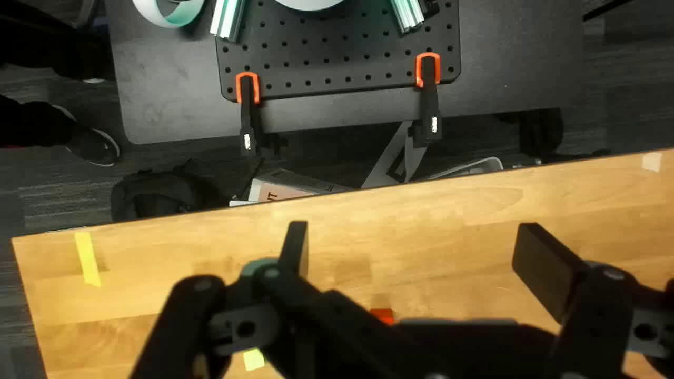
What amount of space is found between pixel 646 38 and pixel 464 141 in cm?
66.1

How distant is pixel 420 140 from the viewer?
1.751ft

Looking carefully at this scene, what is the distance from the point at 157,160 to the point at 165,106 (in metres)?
0.937

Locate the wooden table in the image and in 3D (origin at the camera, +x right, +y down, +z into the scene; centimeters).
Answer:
(158, 278), at (-27.6, 13.4, 59.3)

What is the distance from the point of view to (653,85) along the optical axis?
1.266m

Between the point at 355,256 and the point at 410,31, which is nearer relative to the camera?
the point at 410,31

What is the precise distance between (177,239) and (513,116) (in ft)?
3.571

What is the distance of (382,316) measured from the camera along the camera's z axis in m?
0.554

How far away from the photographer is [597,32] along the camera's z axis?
4.118 ft

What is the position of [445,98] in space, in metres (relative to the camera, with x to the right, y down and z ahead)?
(0.145, -0.127, 0.524)

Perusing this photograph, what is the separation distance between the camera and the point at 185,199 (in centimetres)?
119.4

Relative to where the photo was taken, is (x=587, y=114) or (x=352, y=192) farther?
(x=587, y=114)

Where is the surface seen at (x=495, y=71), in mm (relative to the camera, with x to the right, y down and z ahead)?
(210, -160, 516)

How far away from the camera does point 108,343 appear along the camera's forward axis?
0.613 metres

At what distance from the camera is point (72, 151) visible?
4.196ft

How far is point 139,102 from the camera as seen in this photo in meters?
0.541

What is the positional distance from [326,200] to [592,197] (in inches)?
14.35
